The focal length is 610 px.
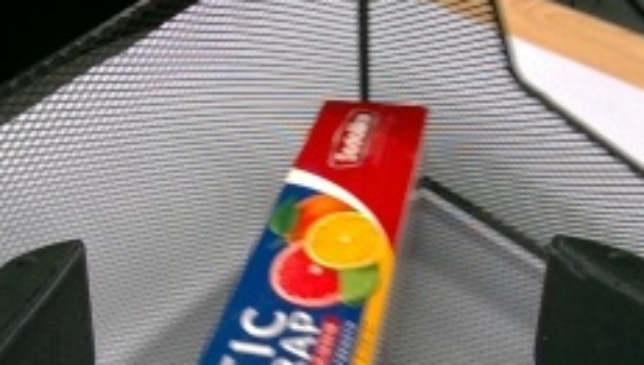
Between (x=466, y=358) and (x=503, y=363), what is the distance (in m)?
0.016

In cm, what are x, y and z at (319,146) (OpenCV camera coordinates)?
(-0.2, -1.5, 26.4)

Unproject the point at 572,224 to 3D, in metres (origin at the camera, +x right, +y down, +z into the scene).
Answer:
(0.113, 0.020, 0.285)

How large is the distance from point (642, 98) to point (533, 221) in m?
0.147

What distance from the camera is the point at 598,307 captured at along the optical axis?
87 millimetres

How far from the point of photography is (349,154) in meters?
0.260

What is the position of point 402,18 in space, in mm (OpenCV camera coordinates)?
(35, -74, 285)

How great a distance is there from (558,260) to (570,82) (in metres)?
0.344

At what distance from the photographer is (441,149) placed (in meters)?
0.317

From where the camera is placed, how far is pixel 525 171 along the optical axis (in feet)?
0.957

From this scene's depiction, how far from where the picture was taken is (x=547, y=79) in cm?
41.4

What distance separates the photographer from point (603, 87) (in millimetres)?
402

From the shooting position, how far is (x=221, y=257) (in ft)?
1.085

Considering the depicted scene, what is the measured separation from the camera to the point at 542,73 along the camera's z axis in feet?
1.376

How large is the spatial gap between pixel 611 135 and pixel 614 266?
31.3 cm

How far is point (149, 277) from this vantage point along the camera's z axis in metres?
0.319
